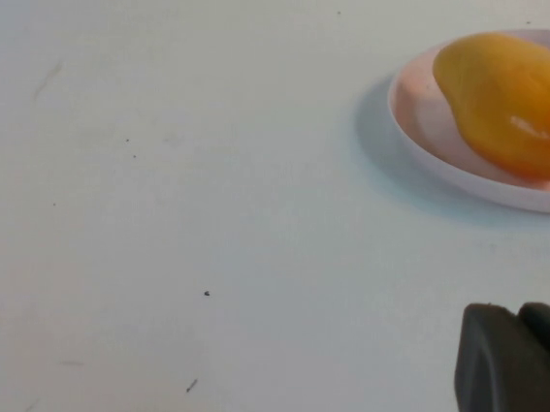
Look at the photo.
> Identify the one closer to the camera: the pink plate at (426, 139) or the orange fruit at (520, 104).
the orange fruit
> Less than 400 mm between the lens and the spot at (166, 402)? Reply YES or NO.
YES
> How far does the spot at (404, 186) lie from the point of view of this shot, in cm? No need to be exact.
approx. 34 cm
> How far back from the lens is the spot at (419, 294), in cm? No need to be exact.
approx. 28 cm
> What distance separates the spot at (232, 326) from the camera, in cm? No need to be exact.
approx. 28 cm
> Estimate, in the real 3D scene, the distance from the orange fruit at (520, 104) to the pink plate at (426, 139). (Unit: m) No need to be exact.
approx. 0.08 m
